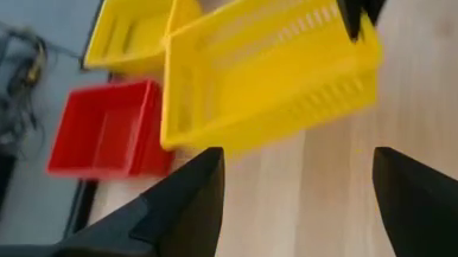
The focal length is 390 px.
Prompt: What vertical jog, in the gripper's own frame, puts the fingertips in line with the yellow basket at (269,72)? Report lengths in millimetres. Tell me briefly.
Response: It's 30 mm down in the gripper's frame.

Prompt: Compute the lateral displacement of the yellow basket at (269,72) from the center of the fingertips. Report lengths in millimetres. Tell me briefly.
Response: My estimate is 6 mm left.

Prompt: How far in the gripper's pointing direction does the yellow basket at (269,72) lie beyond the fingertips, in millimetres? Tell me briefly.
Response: Around 206 mm forward.

